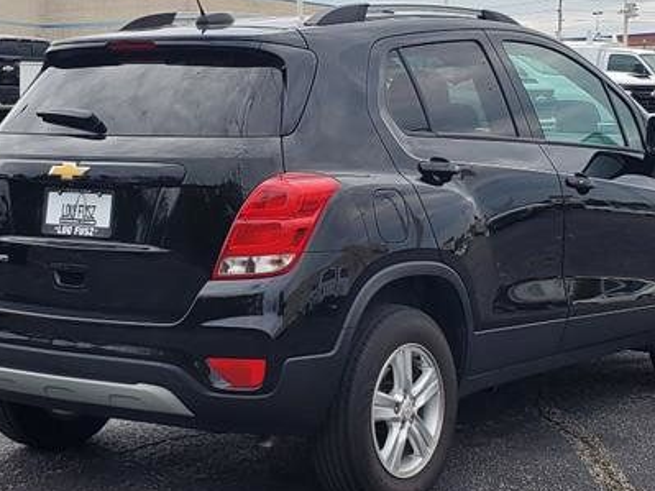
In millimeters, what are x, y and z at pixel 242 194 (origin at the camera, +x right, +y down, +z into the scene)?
(-276, -165, 4408)

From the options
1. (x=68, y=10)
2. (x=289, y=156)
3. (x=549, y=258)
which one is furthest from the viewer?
(x=68, y=10)

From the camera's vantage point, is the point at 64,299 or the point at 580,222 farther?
the point at 580,222

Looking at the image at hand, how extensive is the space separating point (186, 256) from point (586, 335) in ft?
6.81

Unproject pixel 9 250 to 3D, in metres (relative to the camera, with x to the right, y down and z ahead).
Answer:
(-1.13, 0.02, 4.81)

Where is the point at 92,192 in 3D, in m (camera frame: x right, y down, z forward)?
(-0.80, -0.18, 4.65)

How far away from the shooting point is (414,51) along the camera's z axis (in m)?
5.20

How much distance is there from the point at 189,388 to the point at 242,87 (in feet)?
3.45

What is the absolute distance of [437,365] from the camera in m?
4.89

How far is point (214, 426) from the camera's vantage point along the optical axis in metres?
4.47

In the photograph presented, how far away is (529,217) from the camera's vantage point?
211 inches

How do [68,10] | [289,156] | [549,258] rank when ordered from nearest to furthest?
[289,156] < [549,258] < [68,10]

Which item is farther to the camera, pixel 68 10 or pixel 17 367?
pixel 68 10

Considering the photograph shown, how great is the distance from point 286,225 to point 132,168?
604 millimetres

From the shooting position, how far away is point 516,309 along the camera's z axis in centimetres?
529

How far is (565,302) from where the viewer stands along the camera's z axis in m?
5.59

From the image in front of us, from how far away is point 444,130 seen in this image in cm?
512

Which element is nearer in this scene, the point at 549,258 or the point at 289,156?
the point at 289,156

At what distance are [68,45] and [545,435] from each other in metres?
2.53

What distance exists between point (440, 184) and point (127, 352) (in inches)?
50.9

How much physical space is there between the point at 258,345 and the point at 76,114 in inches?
46.4

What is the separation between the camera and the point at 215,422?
445 cm

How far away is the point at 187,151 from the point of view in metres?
4.53
